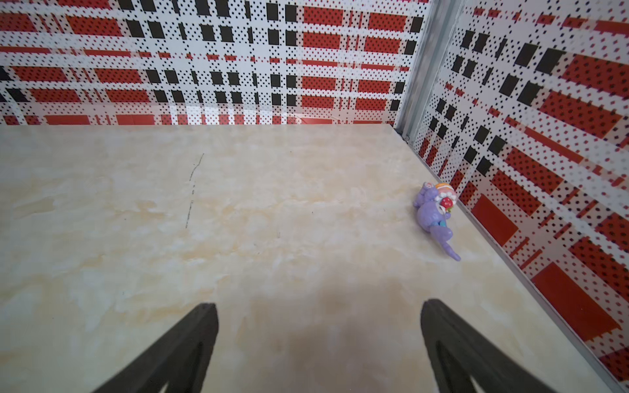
Operator: What's the spatial distance between point <336, 95> and point <129, 124>? (Unit: inches) Roughly is fine.
Robot: 17 inches.
Operator: From the camera's point of view, is point <320, 105> or point <330, 230> farther away?
Robot: Point <320, 105>.
Operator: please estimate depth for point <556, 33>
(Unit: inches) Roughly is fine.
Robot: 10 inches.
